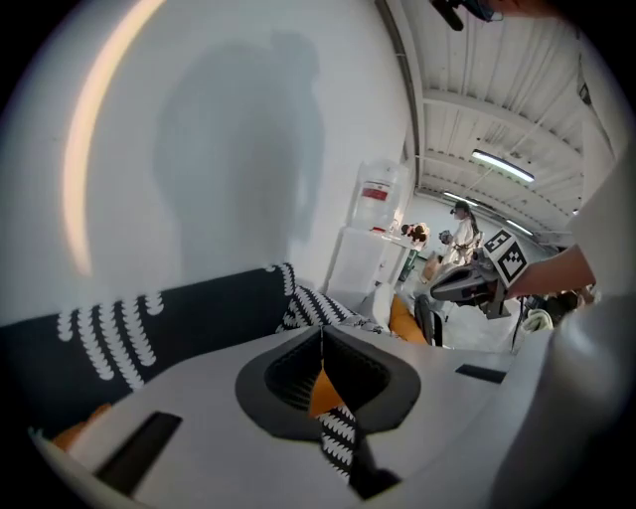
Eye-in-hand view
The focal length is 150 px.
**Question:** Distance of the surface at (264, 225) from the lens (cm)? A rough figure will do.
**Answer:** The depth is 50 cm.

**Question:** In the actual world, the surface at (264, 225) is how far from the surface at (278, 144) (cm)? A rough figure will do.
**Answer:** They're about 27 cm apart.

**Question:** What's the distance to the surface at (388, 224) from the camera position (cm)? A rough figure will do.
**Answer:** Approximately 91 cm.

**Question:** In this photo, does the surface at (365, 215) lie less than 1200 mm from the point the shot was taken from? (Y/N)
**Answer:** Y

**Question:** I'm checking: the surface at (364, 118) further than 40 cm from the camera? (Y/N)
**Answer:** Y

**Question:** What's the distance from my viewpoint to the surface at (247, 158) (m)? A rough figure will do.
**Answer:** About 0.36 m from the camera.

